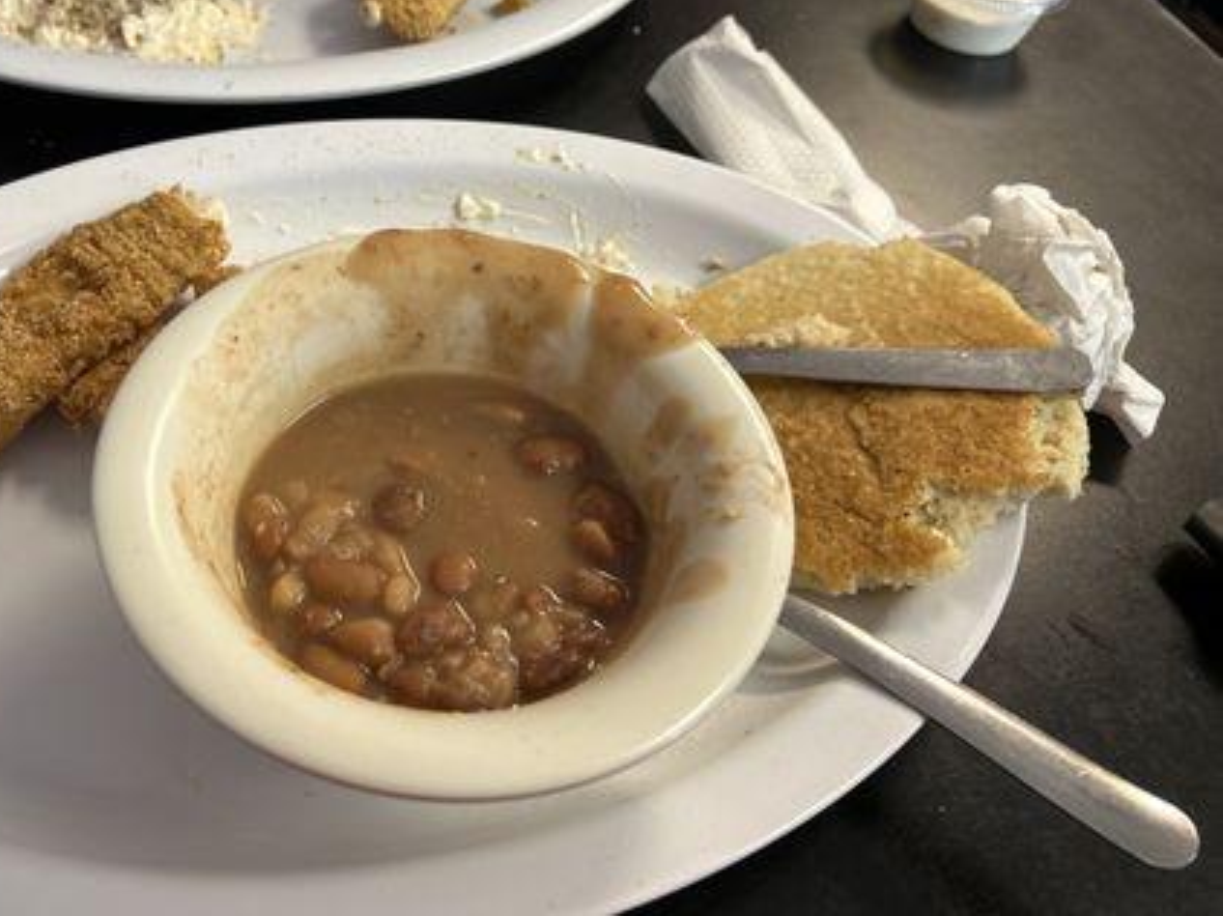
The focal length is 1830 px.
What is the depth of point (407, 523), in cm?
32.2
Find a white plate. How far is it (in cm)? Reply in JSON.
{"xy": [305, 27], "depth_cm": 51.3}
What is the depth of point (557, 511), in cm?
32.8
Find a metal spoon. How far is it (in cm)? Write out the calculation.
Pixel: (1009, 743)
Edges: (783, 604), (1195, 856)
Apparent size = √((1195 − 783)² + (856 − 604)²) = 483 px
Actual size ≈ 8.3 cm
Distance = focal length × actual size ÷ apparent size = 1830 × 8.3 ÷ 483 = 31.4 cm
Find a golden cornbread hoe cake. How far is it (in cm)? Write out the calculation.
Pixel: (894, 436)
Edges: (781, 253), (978, 529)
Apparent size = √((978 − 781)² + (529 − 253)²) = 339 px
Actual size ≈ 6.5 cm
Distance = focal length × actual size ÷ apparent size = 1830 × 6.5 ÷ 339 = 35.1 cm
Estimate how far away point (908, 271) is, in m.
0.38
